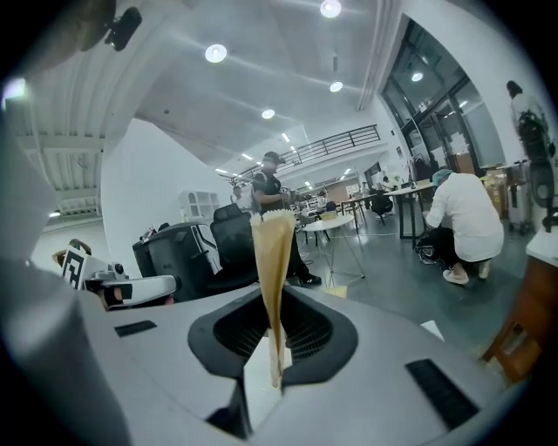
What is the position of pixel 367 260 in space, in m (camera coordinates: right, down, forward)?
(1.163, 0.492, 1.490)

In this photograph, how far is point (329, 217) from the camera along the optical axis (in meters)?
1.39

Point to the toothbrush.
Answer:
[270,261]

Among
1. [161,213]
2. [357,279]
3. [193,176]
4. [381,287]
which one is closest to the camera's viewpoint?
[381,287]

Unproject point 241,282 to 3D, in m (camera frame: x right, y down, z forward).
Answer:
(-0.305, 0.509, 1.031)

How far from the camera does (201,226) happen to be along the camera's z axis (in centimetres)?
140.8

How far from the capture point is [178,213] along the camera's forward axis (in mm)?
2192

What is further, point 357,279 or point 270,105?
point 270,105

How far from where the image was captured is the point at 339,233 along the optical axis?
10.138 ft

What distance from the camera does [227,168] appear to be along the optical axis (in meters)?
6.94

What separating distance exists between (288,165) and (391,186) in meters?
4.63

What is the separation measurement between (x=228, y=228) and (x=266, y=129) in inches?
233.07

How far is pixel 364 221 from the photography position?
337.2 centimetres

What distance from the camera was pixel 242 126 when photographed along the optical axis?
505.2 cm

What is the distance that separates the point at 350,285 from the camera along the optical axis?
1.17m

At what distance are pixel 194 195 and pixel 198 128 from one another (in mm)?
4367

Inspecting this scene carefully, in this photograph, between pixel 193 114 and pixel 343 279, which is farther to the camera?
pixel 193 114

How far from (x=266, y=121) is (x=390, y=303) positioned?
6.80 m
